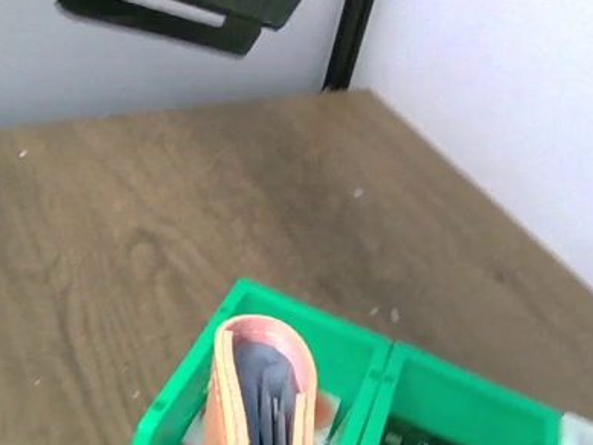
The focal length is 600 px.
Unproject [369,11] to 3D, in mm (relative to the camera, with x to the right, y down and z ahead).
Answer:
(101, -294, 869)

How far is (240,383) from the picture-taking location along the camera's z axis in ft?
0.352

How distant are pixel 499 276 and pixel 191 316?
0.327 metres

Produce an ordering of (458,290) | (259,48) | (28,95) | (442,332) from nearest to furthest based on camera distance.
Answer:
(442,332)
(458,290)
(28,95)
(259,48)

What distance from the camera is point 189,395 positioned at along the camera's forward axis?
373 millimetres

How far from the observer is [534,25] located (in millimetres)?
663

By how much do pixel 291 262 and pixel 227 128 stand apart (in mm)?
237

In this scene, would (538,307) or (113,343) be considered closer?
(113,343)

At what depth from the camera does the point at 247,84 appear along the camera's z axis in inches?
34.22

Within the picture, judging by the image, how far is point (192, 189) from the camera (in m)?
0.634

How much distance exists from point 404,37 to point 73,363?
61.1cm

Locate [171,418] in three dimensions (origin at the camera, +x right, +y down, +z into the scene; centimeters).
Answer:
(-7.7, 12.1, 35.4)

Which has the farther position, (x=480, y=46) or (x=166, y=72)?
(x=166, y=72)

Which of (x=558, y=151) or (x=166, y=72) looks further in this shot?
(x=166, y=72)

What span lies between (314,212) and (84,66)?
339mm

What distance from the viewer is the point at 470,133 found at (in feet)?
2.484

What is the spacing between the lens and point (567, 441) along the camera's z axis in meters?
0.384

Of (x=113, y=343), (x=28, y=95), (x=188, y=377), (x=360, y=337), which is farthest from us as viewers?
(x=28, y=95)

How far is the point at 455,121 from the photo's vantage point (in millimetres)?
776

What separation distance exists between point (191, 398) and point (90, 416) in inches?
3.44

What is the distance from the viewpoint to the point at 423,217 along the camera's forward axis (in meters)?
0.684

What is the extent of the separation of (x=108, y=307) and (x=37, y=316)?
58 millimetres

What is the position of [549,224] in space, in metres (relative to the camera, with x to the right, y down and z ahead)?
(0.280, 0.004, 0.681)
